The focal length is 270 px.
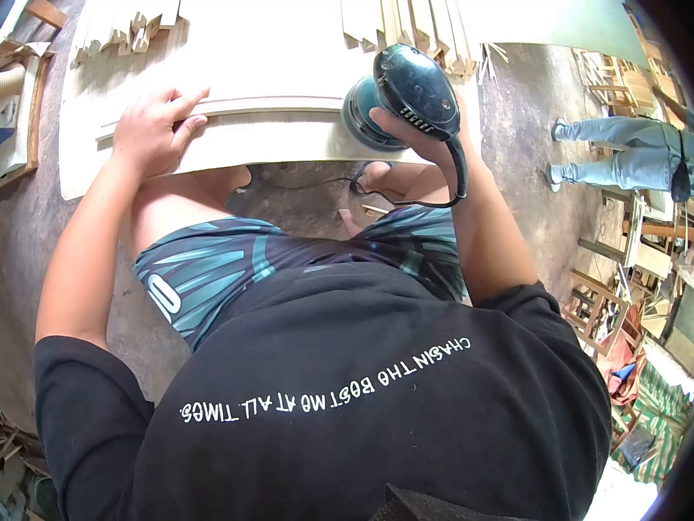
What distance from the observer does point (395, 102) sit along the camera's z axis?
21.9cm

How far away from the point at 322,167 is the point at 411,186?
0.407 meters

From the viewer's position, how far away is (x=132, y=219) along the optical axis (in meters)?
0.299

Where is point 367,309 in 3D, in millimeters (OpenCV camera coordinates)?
(19, 43, 231)

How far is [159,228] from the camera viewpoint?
31.7cm

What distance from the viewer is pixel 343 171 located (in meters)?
0.916

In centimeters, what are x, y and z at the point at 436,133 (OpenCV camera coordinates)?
(9.1, -12.4, 23.2)

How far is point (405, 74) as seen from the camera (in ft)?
0.664

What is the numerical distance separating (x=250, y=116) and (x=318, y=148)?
109 mm

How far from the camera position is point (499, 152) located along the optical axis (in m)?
1.083

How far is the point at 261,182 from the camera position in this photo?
854mm

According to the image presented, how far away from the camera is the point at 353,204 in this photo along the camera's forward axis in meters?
0.956

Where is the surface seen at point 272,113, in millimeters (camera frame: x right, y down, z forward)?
(-97, -206, 322)

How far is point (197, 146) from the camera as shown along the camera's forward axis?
304mm
